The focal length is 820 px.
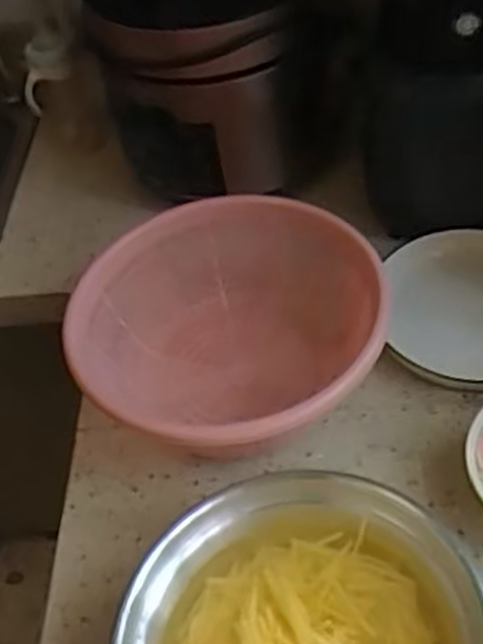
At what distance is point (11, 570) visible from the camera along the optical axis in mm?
1563

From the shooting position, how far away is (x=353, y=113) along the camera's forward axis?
96.8 centimetres

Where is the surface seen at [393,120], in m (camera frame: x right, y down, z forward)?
(0.178, -0.237, 0.943)

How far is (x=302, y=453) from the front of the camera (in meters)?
0.75

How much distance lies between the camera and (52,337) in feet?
3.86

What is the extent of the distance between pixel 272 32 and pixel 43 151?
1.225 ft

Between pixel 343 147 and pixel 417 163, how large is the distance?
3.87 inches

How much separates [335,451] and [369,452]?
0.03 metres

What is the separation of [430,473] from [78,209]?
572 millimetres

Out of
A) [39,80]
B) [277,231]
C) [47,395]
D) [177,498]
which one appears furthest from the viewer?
[47,395]

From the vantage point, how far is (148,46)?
0.83m

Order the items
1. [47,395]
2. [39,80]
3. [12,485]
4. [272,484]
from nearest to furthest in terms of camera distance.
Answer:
1. [272,484]
2. [39,80]
3. [47,395]
4. [12,485]

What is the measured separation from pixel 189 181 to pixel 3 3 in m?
0.41

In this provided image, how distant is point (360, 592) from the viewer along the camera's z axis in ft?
2.05

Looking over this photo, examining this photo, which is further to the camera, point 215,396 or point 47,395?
point 47,395

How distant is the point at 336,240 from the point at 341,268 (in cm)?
3.0

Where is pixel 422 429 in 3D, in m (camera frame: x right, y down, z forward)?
(0.168, 0.100, 0.755)

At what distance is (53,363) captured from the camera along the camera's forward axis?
1.23 m

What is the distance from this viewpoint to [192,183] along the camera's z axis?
37.61 inches

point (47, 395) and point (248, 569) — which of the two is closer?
point (248, 569)

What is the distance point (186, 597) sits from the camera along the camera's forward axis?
25.28 inches

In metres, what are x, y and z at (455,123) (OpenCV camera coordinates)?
(0.238, -0.222, 0.894)

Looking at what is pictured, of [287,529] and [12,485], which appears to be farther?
[12,485]
